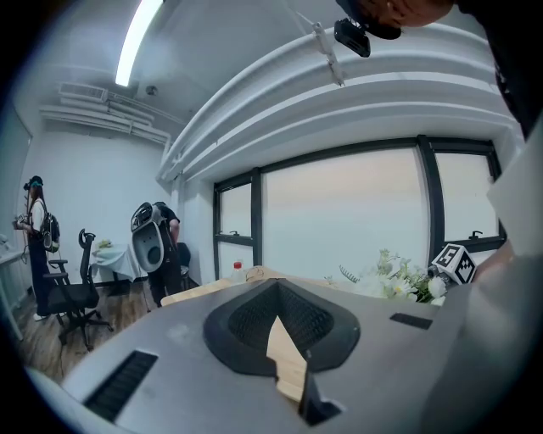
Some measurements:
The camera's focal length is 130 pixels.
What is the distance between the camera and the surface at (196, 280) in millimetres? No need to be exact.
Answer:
Approximately 1778 mm.
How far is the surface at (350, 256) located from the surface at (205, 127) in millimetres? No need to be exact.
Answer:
Approximately 1778 mm.
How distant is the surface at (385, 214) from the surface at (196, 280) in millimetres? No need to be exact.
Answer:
Approximately 2560 mm.
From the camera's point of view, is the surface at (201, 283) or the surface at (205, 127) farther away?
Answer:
The surface at (201, 283).
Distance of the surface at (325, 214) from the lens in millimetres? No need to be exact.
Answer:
Approximately 1071 mm.
